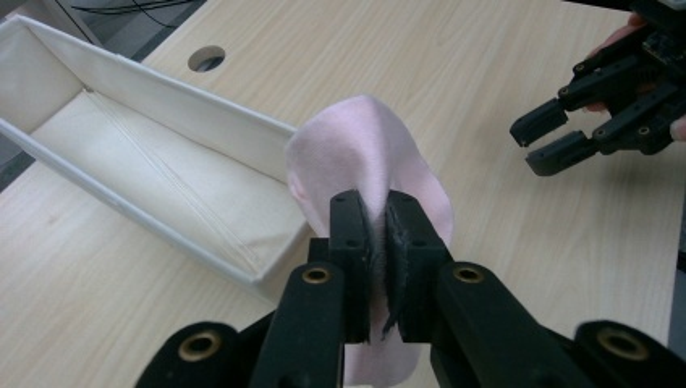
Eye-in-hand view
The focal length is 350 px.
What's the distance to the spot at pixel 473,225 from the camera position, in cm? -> 30.0 cm
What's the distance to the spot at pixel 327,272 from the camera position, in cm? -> 7.0 cm
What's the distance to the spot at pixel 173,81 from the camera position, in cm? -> 28.0 cm
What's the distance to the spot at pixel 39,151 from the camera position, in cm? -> 26.8 cm
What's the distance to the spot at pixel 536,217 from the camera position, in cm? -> 29.7 cm
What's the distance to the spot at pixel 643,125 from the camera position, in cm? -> 22.1 cm
